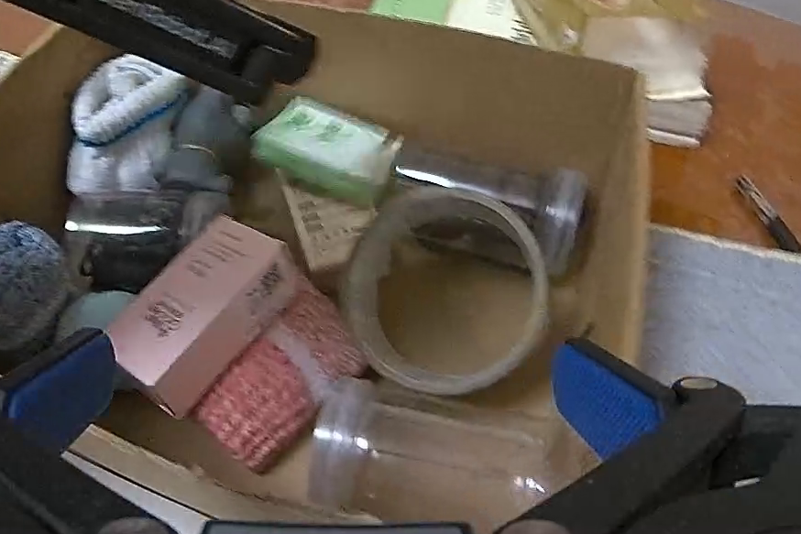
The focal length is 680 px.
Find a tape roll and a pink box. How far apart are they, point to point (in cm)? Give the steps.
Tape roll: at (413, 208), depth: about 27.8 cm
Pink box: at (230, 282), depth: about 26.7 cm
Difference across the image: about 7.9 cm
Depth difference = 27.8 - 26.7 = 1.1 cm
Straight-line distance = sqrt(difference across the image^2 + depth difference^2) = sqrt(7.9^2 + 1.1^2) = 8.0 cm
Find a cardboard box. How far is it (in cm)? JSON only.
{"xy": [464, 92], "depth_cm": 32.5}
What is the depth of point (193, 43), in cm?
17.4
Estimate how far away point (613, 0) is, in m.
0.363
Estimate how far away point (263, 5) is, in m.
0.334
